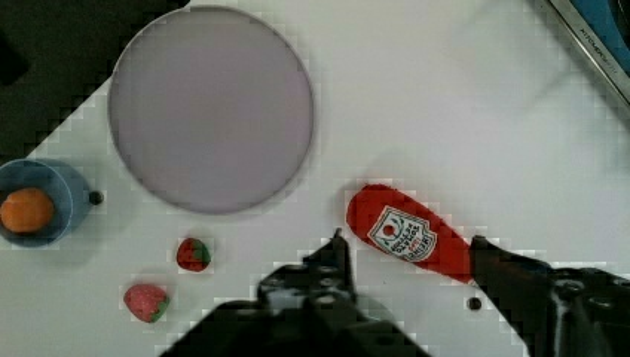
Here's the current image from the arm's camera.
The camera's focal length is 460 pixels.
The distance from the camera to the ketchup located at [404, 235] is 561 millimeters.
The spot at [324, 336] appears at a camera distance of 94 millimeters.
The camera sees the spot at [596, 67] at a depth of 570 millimeters.
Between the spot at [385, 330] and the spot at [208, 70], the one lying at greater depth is the spot at [208, 70].
